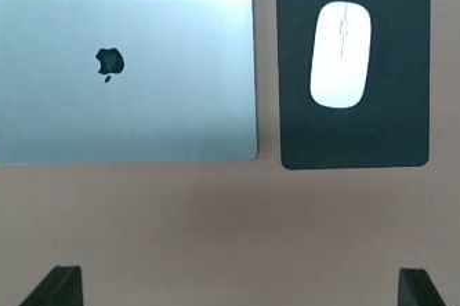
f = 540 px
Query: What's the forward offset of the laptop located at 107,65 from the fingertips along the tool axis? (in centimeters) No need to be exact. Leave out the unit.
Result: 41
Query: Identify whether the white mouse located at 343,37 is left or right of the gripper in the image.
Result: right
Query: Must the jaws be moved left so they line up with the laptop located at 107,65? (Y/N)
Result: Y
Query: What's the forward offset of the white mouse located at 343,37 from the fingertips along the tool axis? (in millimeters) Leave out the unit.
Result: 413
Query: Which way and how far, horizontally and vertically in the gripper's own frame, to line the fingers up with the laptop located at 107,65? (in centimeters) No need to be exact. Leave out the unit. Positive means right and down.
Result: (-17, -4)
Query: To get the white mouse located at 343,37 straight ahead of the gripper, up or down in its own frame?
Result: up
